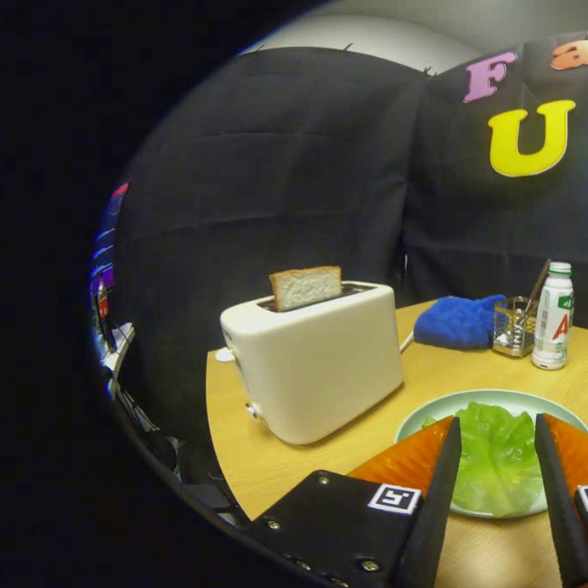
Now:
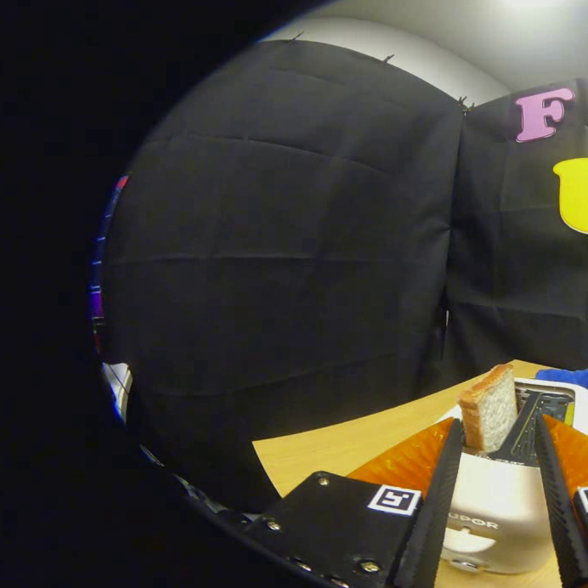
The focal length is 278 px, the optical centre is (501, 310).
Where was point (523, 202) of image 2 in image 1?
[462, 154]
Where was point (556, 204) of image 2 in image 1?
[488, 153]
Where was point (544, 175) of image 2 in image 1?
[481, 128]
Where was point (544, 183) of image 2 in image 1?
[480, 136]
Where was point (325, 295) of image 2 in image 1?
[290, 245]
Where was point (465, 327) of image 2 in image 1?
[417, 269]
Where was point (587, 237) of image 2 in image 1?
[513, 180]
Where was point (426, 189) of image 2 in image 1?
[382, 150]
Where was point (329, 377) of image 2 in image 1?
hidden
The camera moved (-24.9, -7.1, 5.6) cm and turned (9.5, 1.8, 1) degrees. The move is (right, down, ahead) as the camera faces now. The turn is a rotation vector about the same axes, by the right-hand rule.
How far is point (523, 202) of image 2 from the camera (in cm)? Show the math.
In image 1: (462, 154)
Lens distortion: too large to triangulate
Estimated depth ≈ 86.7 cm
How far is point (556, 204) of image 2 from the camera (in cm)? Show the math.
In image 1: (488, 153)
Lens distortion: too large to triangulate
Estimated depth ≈ 79.9 cm
